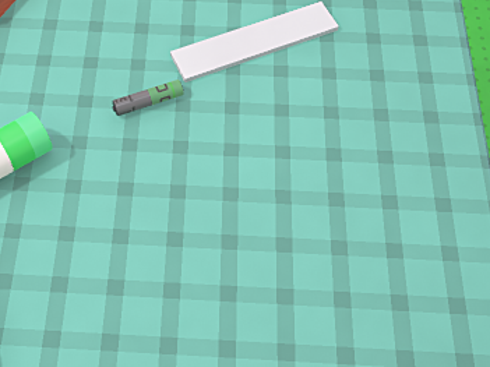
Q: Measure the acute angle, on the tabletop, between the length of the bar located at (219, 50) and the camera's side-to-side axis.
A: 26 degrees
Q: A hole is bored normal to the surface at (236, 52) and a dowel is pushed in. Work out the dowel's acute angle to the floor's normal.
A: 2 degrees
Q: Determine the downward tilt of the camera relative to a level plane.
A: 60 degrees
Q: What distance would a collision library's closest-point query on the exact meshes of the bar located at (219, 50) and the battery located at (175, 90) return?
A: 0.5cm
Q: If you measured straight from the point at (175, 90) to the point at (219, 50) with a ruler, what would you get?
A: 4.6cm
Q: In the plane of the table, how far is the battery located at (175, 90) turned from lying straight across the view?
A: 24 degrees
